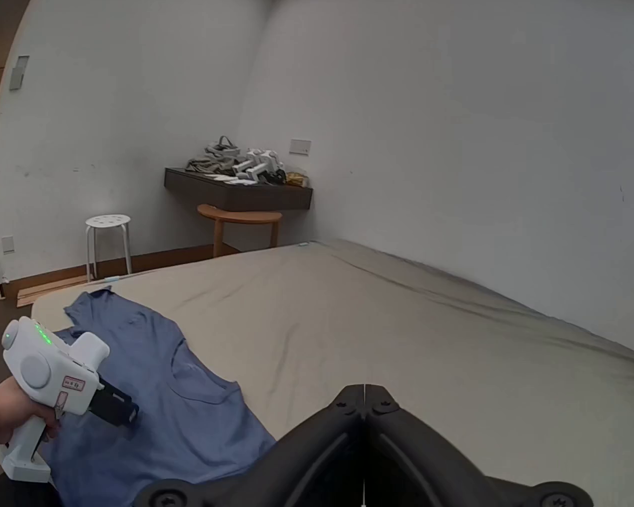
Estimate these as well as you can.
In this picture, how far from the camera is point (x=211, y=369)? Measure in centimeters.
51cm
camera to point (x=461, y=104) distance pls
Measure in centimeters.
113cm
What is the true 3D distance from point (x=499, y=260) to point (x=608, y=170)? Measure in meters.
0.68m
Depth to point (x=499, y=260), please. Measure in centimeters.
111cm
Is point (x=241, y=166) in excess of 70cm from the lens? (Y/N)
Y
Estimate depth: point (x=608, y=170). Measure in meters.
0.72m
